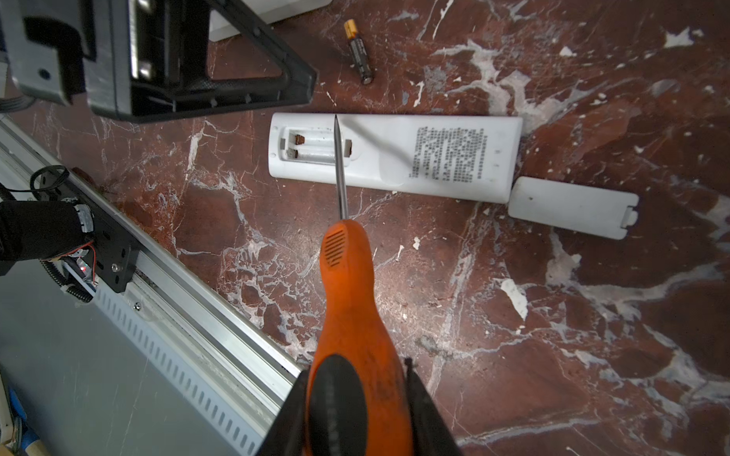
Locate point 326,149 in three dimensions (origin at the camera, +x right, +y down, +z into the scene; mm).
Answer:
(-30, -57, 204)

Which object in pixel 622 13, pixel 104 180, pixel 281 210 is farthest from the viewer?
pixel 104 180

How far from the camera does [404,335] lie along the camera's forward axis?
0.210 metres

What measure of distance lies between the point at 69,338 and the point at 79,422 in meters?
0.122

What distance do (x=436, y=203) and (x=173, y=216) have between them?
278 mm

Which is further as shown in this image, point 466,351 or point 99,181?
point 99,181

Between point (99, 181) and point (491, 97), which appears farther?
point (99, 181)

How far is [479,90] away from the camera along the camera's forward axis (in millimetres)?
182

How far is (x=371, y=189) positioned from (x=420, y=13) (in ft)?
0.393

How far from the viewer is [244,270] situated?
0.844 ft

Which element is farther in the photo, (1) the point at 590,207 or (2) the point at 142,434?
(2) the point at 142,434

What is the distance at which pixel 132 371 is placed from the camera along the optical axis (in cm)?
32.2

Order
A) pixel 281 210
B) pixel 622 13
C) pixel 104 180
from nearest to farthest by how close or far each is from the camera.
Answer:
pixel 622 13 < pixel 281 210 < pixel 104 180

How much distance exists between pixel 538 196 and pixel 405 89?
4.47 inches

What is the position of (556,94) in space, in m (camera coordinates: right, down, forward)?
(0.118, -0.077, 0.169)

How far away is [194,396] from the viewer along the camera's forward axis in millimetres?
288

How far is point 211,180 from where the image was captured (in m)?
0.262

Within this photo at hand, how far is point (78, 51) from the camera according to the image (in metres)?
0.097

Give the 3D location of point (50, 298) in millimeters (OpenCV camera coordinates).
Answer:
(-474, 99, 377)

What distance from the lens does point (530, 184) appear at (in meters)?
0.172

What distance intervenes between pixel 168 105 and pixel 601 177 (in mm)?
235

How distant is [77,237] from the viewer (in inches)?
11.84

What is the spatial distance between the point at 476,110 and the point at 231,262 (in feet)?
0.816
